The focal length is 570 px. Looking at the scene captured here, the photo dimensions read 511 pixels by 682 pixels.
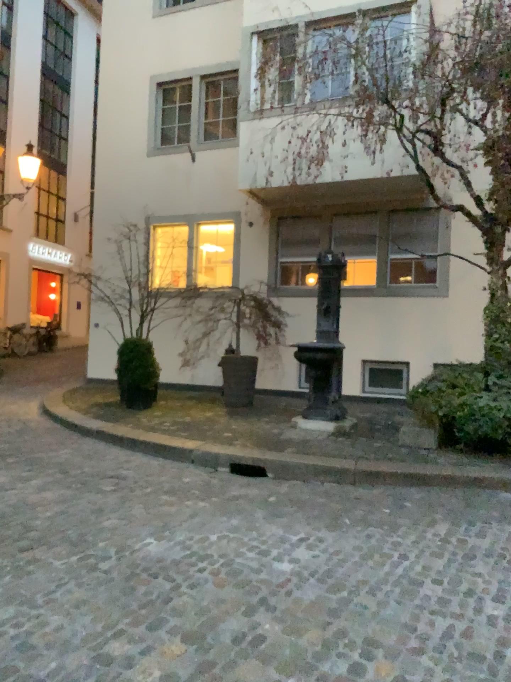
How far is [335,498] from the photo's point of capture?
4.49 m

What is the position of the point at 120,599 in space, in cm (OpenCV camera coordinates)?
(-63, 125, 268)

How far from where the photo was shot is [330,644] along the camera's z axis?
2361mm

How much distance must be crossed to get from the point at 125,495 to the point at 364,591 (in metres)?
2.08

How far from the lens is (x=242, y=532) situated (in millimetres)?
3594

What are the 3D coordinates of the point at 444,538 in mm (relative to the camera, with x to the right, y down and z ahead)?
(1203, 1294, 3607)

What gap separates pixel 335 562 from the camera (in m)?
3.18

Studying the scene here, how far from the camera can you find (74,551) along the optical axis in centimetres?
321

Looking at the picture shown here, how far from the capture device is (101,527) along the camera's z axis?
11.8ft

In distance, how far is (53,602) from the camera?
8.63 ft

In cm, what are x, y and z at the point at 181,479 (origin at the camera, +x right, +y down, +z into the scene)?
(-62, 124, 483)

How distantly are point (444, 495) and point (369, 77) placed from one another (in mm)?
3437

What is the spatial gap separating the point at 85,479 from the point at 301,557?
2159 mm

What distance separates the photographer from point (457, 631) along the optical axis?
2.49 m

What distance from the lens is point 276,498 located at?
4426 millimetres
